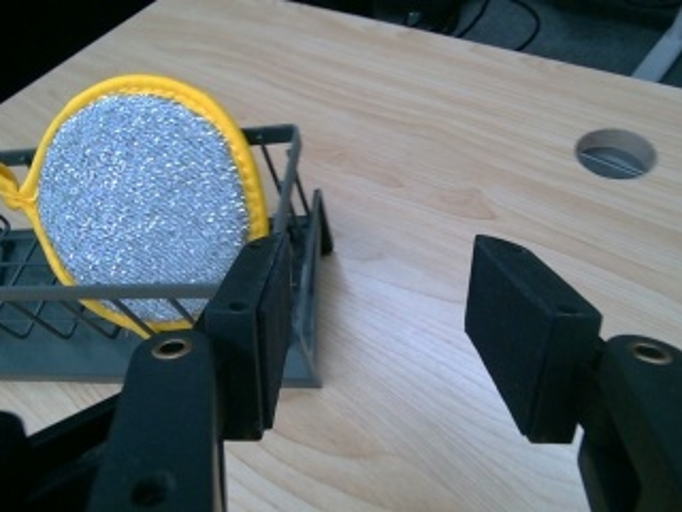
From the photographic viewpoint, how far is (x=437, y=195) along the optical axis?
0.317 m

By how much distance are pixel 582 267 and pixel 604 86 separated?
0.563 feet

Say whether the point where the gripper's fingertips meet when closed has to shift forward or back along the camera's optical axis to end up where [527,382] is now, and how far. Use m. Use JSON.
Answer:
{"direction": "back", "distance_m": 0.034}

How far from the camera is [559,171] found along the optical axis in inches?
12.26

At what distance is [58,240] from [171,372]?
20.1 cm

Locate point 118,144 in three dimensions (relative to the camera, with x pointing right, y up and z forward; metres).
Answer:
(-0.101, 0.051, 0.211)

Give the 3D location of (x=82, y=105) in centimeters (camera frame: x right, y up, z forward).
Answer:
(-11.9, 6.9, 21.3)

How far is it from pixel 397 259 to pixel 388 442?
0.111 m

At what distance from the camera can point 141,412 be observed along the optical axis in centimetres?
5.6

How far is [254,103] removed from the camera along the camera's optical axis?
413 mm

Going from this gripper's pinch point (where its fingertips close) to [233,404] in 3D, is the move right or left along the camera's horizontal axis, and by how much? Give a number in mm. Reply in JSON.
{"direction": "left", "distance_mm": 27}

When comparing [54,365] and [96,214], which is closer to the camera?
[96,214]

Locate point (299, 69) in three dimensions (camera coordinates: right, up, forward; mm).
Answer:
(-39, 175, 433)

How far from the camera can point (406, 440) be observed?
22.8 cm

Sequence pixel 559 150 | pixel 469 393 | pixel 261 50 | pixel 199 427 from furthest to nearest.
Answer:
pixel 261 50 → pixel 559 150 → pixel 469 393 → pixel 199 427

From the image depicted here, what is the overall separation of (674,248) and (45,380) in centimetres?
38.1

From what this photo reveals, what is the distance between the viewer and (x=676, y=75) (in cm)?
121.1

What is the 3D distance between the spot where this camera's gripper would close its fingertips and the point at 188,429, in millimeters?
66

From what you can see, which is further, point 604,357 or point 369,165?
point 369,165

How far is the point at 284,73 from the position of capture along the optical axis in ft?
1.422

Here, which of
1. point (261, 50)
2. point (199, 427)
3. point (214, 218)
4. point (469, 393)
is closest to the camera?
point (199, 427)

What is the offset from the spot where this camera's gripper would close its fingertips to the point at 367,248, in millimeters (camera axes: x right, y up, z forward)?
(8, 11, 188)

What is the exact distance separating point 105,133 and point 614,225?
11.25 inches

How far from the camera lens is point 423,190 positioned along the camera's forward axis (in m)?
0.321

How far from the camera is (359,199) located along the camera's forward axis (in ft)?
1.071

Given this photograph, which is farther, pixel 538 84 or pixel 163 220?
pixel 538 84

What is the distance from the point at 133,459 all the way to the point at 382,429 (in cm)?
20.0
